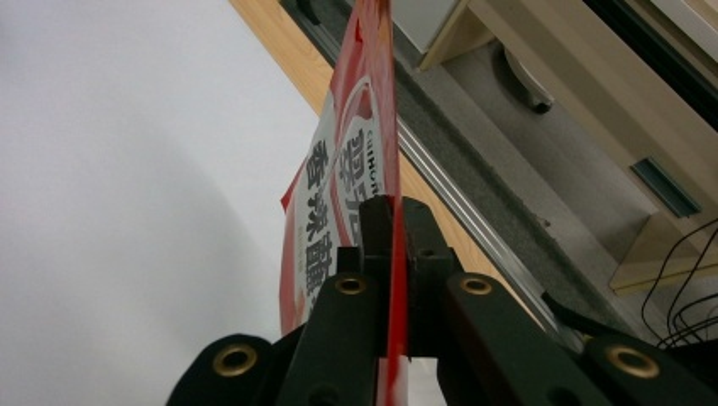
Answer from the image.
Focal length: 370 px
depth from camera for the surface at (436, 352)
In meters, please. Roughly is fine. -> 0.08 meters
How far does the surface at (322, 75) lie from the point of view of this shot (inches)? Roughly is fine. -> 21 inches
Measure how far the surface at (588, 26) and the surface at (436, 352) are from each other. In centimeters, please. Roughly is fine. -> 131 centimeters
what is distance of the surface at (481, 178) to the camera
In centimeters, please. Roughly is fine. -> 140 centimeters
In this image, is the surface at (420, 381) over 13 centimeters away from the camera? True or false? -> true
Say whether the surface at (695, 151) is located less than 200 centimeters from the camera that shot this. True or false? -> true
